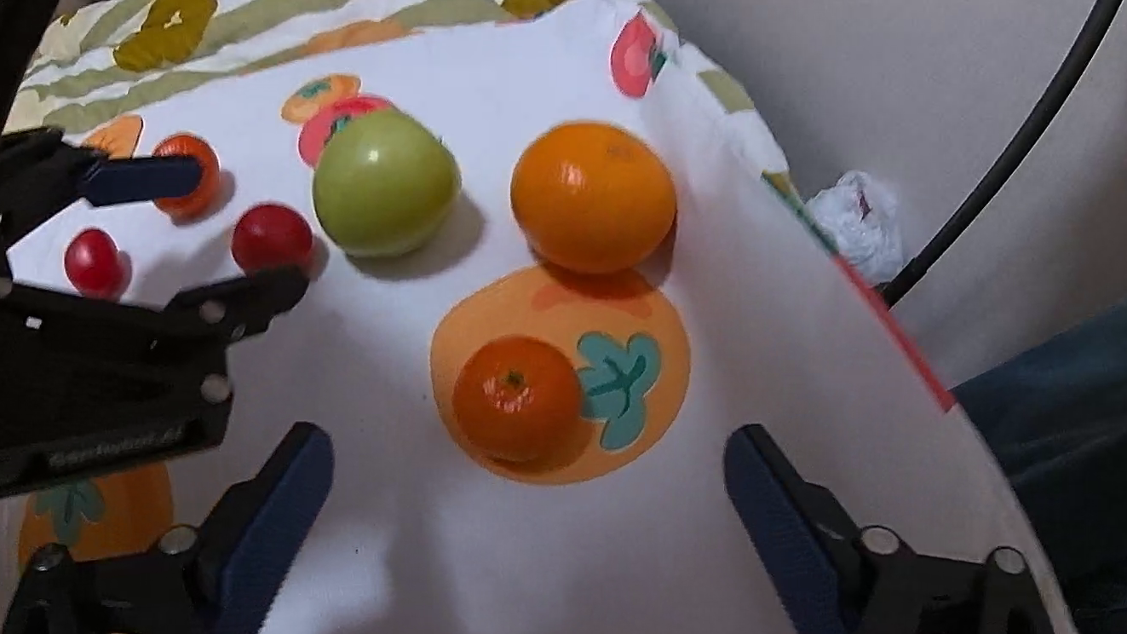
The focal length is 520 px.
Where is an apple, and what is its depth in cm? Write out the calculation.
Pixel: (384, 180)
Edges: (330, 238), (433, 135)
Span in the image = √((433 − 330)² + (238 − 135)²) = 146 px
Physical span ≈ 5.2 cm
Depth = focal length × physical span ÷ span in the image = 520 × 5.2 ÷ 146 = 18.5 cm
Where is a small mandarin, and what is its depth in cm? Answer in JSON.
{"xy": [515, 399], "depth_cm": 13.9}
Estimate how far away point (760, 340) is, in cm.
13.9
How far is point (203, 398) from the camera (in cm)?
10.3
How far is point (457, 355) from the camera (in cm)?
17.8
